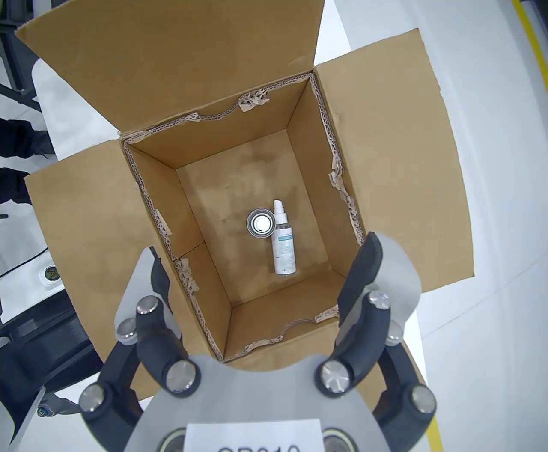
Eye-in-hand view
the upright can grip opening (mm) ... 49
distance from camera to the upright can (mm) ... 360
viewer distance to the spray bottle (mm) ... 363
